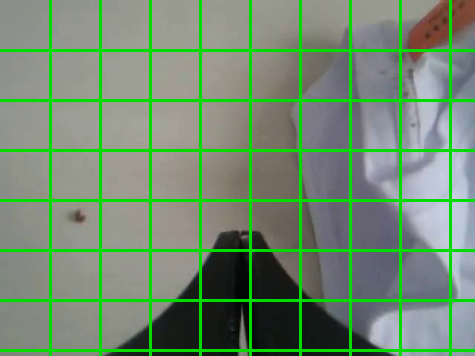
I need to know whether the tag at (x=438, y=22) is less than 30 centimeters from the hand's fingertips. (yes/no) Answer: Yes
